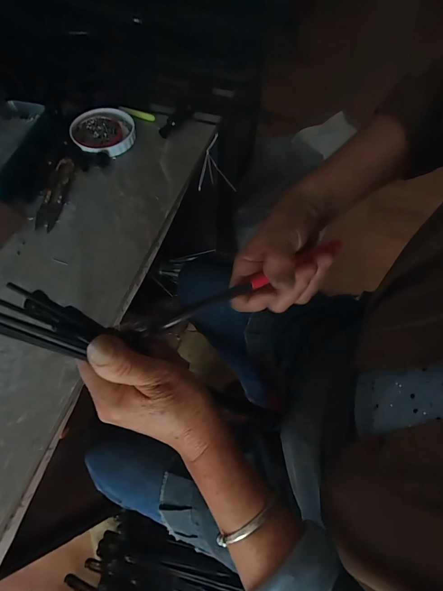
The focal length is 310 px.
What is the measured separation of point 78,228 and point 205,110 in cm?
28.6

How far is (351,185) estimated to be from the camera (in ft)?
1.060

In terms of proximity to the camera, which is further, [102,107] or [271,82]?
[271,82]

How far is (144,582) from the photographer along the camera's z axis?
729 mm

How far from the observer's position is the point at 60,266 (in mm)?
363

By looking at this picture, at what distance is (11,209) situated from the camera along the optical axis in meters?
0.384

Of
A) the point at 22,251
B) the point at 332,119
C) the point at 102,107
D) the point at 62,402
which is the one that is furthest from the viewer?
the point at 332,119

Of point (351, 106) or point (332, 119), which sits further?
point (351, 106)

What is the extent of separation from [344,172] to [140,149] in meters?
0.298

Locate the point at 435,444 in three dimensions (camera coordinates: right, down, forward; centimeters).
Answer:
(12.4, 8.6, 18.3)

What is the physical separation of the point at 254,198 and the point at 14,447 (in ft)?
2.922

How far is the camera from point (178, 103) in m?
0.500

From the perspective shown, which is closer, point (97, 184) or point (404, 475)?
point (404, 475)

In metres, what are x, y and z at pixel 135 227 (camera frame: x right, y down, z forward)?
(-0.108, -0.085, 0.394)

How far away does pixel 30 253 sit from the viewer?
0.370 m

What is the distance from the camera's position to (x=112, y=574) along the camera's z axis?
0.744 m

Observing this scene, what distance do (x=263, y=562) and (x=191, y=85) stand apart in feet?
2.028

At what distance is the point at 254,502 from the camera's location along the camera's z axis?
219 millimetres

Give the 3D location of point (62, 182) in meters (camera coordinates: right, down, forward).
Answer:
(-0.210, -0.149, 0.417)

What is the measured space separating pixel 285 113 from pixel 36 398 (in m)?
0.779

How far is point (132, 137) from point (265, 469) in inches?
19.20

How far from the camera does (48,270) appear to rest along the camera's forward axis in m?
0.360

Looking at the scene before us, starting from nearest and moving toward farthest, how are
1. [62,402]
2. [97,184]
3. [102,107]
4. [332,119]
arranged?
[62,402]
[97,184]
[102,107]
[332,119]
